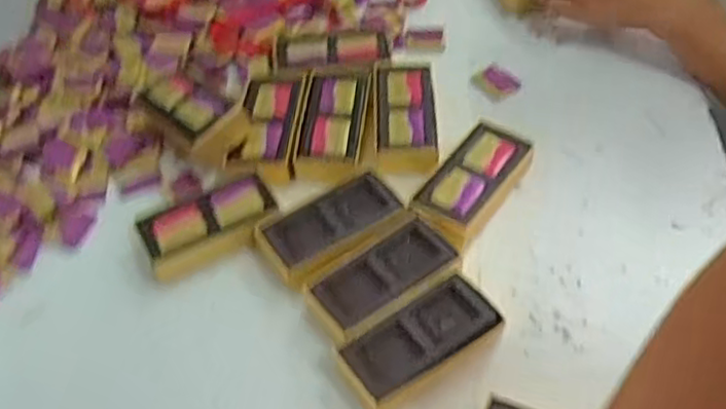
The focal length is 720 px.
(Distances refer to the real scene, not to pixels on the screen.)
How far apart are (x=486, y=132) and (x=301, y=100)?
171 millimetres

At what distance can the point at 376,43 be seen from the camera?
699 millimetres

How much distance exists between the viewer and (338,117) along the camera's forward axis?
2.119ft

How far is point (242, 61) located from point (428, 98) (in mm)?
202

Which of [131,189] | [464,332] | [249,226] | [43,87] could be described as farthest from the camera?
[43,87]

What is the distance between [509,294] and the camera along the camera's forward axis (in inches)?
22.13

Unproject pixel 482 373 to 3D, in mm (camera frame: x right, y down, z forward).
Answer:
(85, 120, 514)

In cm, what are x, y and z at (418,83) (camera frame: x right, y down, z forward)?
(5.1, -11.2, 66.9)

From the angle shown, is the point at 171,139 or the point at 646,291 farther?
the point at 171,139

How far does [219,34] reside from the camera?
29.48 inches

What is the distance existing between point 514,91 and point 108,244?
0.395m

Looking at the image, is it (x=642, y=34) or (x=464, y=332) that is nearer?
(x=464, y=332)

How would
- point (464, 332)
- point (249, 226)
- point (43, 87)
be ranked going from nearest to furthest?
1. point (464, 332)
2. point (249, 226)
3. point (43, 87)

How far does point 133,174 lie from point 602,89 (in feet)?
1.451

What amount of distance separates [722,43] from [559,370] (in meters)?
0.386

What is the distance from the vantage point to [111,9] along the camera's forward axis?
0.777m

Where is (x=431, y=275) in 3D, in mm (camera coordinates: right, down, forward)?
(51, 54, 543)

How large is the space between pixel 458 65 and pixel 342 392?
356 millimetres

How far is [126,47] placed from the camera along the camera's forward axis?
29.29 inches

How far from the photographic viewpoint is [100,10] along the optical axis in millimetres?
785

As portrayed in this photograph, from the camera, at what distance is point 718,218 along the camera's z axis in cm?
59.2

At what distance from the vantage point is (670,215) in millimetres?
598

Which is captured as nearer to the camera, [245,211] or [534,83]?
[245,211]
